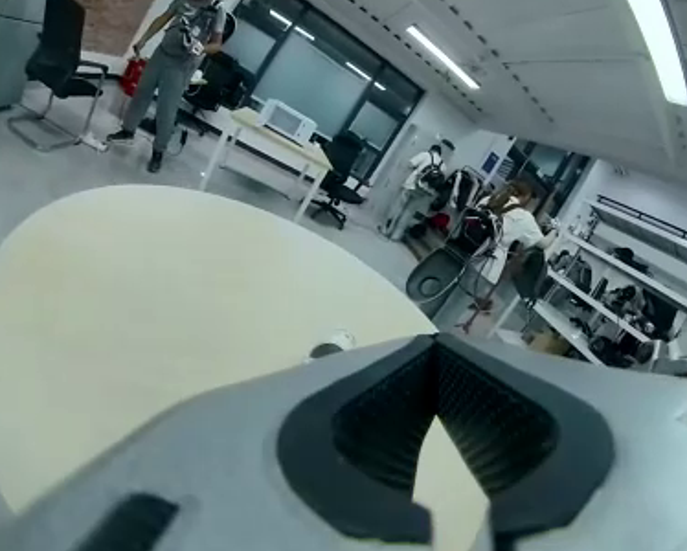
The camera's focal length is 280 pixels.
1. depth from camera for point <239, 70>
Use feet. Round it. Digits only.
12
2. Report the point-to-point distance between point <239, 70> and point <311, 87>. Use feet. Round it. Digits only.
4
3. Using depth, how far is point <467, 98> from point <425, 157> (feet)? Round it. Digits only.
6
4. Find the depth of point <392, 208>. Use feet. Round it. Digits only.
14
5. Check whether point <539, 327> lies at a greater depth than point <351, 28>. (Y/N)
N.
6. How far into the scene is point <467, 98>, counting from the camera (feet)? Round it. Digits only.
13
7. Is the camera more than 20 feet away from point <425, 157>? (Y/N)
N.
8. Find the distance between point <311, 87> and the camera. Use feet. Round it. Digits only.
13
